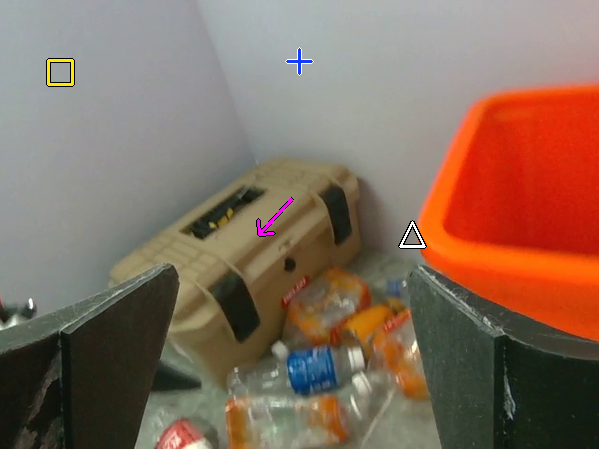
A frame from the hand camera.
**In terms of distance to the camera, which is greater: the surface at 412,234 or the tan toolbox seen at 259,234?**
surface at 412,234

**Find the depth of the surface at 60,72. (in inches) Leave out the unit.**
26.4

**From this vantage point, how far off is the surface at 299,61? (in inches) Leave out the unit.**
29.4

